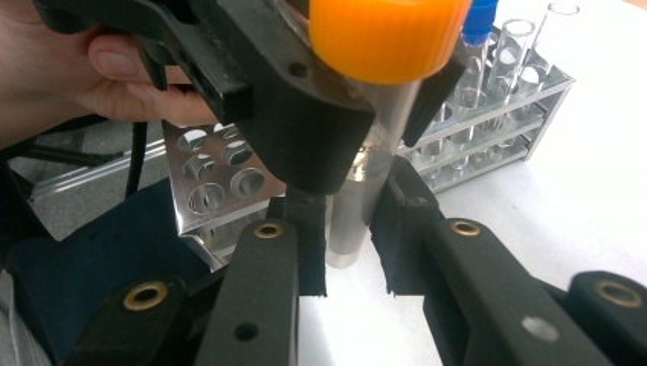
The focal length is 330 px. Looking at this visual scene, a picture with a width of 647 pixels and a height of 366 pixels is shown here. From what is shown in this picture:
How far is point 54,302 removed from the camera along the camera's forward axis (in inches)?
10.32

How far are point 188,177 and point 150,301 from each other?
0.456ft

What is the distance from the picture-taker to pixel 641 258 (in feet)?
0.66

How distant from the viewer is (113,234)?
0.971ft

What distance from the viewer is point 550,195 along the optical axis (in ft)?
0.77

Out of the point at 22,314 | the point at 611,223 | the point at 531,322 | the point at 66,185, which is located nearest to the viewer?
the point at 531,322

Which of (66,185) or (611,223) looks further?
(66,185)

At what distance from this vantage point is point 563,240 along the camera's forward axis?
21.4 cm

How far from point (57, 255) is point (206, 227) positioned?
0.22 meters

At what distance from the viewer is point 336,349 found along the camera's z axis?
190mm

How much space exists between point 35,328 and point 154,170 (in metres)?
0.93

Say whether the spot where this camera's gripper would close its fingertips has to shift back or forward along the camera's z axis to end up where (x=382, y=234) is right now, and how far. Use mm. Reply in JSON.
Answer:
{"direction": "back", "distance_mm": 22}

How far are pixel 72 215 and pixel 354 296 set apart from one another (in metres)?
1.23

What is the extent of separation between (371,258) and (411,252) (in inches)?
5.73

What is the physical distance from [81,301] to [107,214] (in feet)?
0.29

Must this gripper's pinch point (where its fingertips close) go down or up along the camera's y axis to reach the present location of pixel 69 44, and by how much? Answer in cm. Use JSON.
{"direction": "up", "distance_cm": 6.0}

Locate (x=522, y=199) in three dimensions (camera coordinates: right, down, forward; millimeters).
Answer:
(142, 12, 235)

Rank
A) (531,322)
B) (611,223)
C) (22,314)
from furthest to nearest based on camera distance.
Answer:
(22,314), (611,223), (531,322)

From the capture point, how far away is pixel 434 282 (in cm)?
7.6

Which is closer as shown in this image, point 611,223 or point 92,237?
point 611,223

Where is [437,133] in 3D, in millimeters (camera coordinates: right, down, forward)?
(64, -28, 186)

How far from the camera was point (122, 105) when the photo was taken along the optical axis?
168 millimetres

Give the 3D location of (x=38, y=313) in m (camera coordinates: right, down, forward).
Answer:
(-0.224, 0.103, 0.260)

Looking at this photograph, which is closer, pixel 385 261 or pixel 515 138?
pixel 385 261

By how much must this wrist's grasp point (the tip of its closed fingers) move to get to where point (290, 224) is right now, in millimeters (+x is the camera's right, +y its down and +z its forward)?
(-16, 3, -38)

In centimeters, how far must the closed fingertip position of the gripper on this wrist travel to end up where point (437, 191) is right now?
14.7

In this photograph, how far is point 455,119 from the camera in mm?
190
